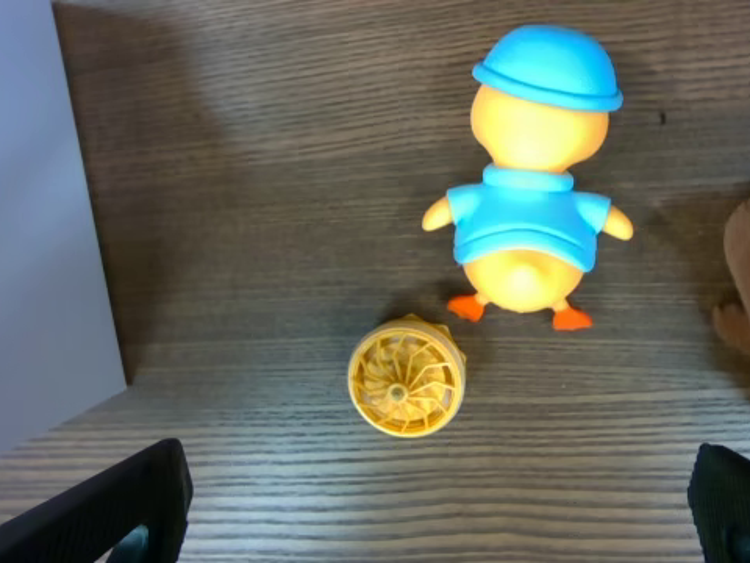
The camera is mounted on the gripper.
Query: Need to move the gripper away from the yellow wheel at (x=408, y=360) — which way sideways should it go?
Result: right
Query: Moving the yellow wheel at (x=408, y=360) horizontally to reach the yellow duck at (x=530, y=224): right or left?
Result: right
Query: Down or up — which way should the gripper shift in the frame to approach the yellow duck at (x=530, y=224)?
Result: up
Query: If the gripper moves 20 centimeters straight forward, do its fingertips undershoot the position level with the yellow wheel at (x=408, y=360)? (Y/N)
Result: N
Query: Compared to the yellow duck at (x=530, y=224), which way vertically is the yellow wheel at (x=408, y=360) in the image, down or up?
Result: down
